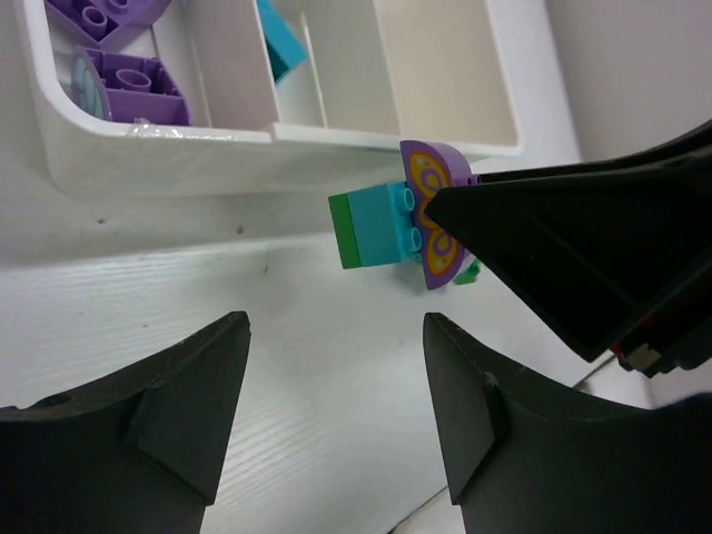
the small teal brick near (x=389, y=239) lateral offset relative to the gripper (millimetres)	right by 19
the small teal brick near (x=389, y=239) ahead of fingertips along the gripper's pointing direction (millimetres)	38
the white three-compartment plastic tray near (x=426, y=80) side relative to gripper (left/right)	right
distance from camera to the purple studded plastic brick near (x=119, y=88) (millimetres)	173
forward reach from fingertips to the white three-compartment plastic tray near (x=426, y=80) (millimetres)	238
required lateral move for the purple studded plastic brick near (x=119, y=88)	left
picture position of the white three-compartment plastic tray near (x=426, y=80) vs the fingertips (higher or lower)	higher
